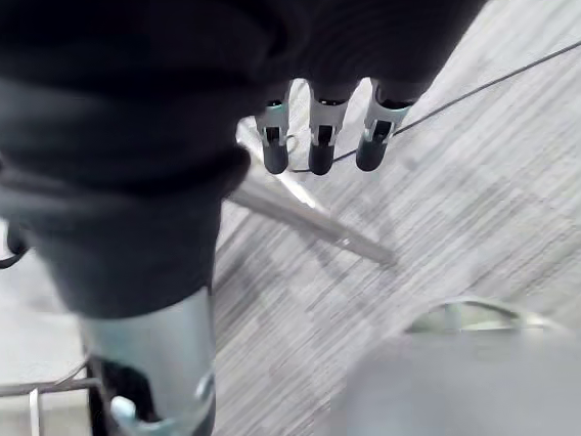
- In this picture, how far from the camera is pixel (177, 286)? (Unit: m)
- Estimated at 0.074 m.
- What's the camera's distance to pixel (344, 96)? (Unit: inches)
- The depth is 5.0 in.
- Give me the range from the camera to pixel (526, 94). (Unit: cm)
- Close to 58.0 cm.
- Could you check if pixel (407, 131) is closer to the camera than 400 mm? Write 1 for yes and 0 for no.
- 0
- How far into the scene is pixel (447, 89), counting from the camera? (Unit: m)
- It's about 0.661 m away.
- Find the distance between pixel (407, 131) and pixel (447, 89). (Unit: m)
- Straight line: 0.108 m.
